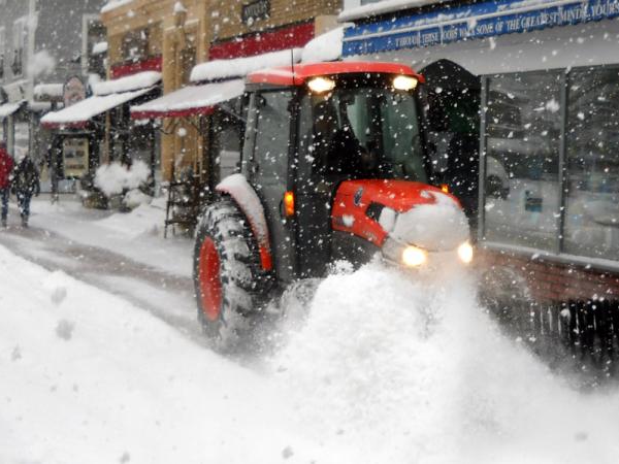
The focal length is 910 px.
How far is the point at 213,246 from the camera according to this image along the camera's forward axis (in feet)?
25.4

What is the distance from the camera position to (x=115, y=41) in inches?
1027

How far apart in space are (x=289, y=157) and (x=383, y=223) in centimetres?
108

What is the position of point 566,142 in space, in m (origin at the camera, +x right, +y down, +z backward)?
(2.73, -0.94, -9.58)

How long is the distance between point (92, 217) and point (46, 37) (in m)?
12.7

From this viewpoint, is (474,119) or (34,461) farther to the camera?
(474,119)

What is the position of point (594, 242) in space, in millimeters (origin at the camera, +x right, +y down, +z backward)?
(2913, 111, -9234)

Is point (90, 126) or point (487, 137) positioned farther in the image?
point (90, 126)

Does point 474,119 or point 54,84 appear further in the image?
point 54,84

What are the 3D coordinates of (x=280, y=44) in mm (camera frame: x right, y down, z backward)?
(-534, -3404, -16472)

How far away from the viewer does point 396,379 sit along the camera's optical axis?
5.07 meters

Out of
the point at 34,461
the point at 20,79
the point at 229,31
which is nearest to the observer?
the point at 34,461

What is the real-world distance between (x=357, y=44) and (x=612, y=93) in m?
4.12

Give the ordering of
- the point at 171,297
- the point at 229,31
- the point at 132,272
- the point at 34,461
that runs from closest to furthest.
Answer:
the point at 34,461 < the point at 171,297 < the point at 132,272 < the point at 229,31

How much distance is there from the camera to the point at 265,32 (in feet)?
56.1

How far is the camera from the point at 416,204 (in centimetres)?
581

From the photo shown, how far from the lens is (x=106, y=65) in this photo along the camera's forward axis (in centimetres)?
2707

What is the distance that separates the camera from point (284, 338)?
6.40m

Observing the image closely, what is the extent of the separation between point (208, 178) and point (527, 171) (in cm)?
1008

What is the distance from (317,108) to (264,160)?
856mm

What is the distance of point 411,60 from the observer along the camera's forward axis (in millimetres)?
12102

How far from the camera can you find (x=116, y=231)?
18429 mm

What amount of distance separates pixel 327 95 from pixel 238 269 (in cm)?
147
